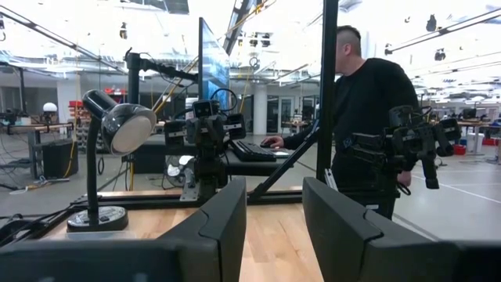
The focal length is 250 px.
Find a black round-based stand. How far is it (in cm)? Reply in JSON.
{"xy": [110, 219], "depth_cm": 47.8}
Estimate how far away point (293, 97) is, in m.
4.258
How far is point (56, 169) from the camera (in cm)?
306.6
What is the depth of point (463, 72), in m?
3.877
